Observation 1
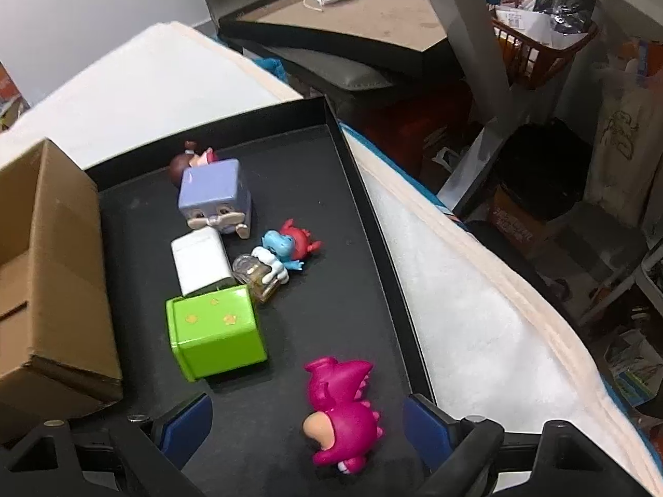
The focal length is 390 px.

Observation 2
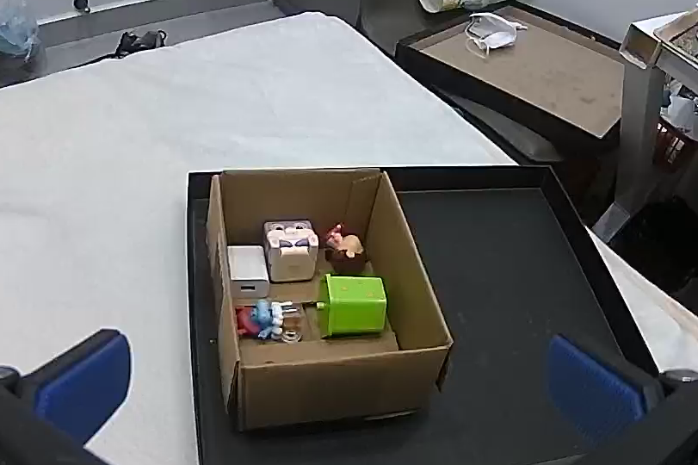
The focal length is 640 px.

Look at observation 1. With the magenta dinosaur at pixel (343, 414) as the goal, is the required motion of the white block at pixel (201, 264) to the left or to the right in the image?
right
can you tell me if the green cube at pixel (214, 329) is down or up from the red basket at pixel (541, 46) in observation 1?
down
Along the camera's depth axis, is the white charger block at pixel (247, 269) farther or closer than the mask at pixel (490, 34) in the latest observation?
closer
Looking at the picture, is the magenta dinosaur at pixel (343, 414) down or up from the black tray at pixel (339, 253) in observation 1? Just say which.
down
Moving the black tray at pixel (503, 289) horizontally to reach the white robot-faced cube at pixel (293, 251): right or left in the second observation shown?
left
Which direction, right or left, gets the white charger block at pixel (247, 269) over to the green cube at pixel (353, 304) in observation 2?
right
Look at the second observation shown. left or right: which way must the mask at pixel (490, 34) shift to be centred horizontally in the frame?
left
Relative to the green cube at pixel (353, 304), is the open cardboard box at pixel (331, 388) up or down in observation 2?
down
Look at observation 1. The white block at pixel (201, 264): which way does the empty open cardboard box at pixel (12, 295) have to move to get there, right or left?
right
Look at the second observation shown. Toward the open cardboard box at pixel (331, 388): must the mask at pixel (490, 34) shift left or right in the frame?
left
